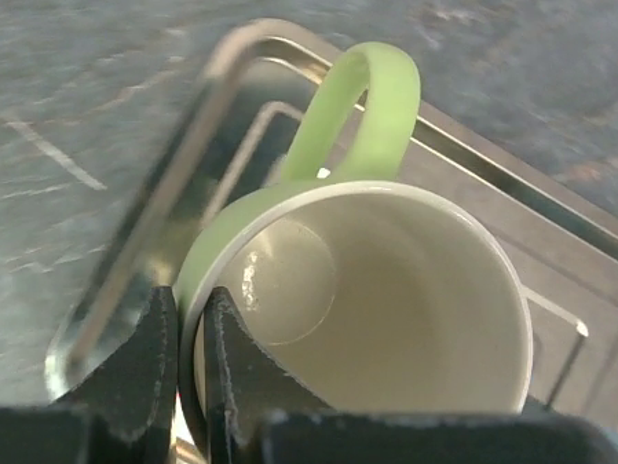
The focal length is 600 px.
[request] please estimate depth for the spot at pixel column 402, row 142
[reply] 136 mm
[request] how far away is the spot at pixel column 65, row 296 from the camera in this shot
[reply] 319 mm
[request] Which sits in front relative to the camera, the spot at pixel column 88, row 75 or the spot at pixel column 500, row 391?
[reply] The spot at pixel column 500, row 391
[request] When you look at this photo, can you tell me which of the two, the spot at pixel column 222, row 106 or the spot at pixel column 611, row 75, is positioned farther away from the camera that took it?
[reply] The spot at pixel column 611, row 75
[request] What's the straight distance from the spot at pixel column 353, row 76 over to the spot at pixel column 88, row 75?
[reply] 223 mm
